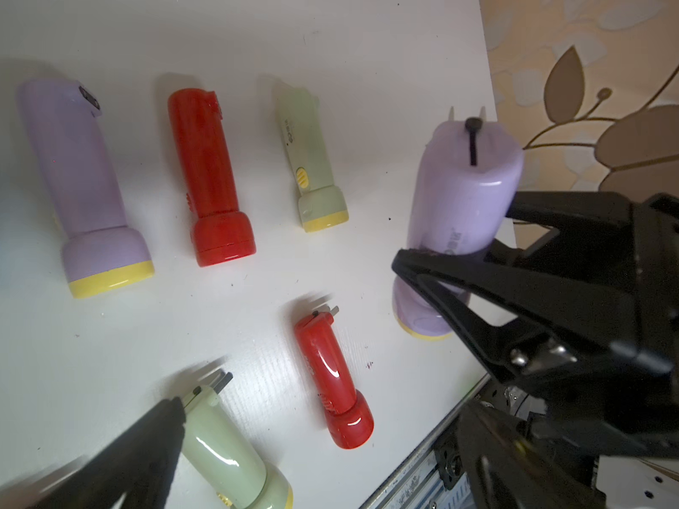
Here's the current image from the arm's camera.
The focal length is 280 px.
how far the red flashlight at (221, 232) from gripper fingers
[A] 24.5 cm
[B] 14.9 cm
[B] 14.9 cm
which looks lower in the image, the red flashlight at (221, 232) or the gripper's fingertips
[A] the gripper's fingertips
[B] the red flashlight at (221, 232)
[A] the gripper's fingertips
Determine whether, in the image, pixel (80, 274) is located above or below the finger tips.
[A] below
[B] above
[B] above
